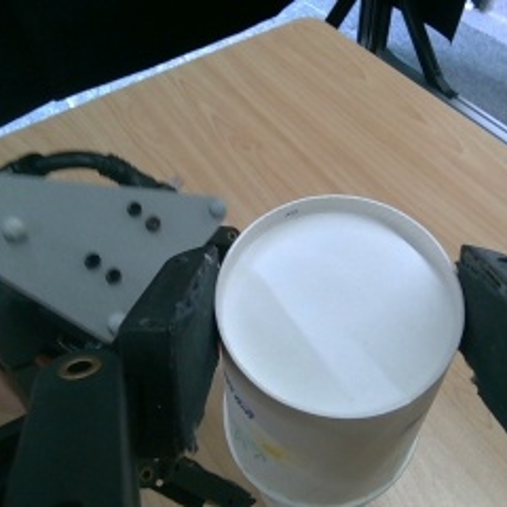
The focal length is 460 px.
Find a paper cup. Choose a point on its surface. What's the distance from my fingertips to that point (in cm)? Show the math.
Where the fingertips would meet: pixel (333, 279), depth ~ 11.2 cm
Paper cup: pixel (339, 294), depth ~ 10.1 cm
Forward = object depth - fingertip depth = 10.1 - 11.2 = -1.1 cm
Right of the fingertips ~ 0.0 cm
Down from the fingertips ~ 0.3 cm
Distance = sqrt(forward**2 + right**2 + down**2) = sqrt((-1.1)**2 + 0.0**2 + 0.3**2) = 1.1 cm
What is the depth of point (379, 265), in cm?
10.9
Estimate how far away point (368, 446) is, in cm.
9.4
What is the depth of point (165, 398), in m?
0.074
